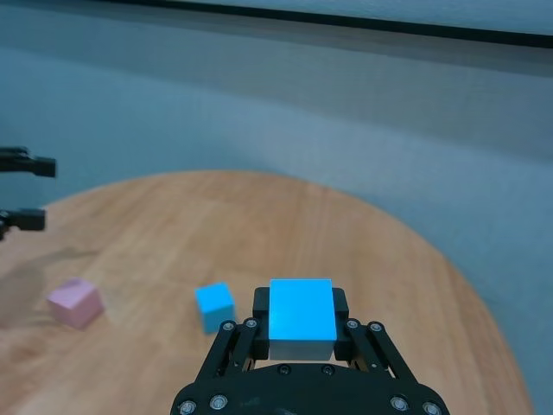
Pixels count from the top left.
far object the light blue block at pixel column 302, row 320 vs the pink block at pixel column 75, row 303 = the pink block
